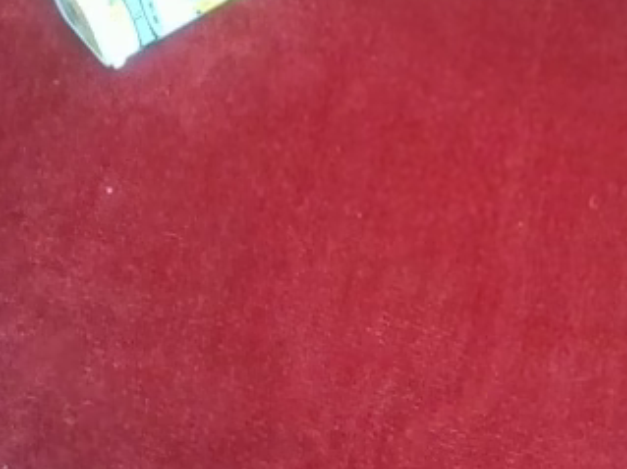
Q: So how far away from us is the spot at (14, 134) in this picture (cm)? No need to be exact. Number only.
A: 47
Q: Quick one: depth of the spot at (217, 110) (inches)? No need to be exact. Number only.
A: 18
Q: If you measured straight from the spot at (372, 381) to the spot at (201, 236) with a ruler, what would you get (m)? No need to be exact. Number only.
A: 0.09
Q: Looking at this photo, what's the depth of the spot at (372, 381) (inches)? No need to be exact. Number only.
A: 16
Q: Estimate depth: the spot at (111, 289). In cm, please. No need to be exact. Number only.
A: 43
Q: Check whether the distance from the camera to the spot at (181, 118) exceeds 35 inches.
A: No.
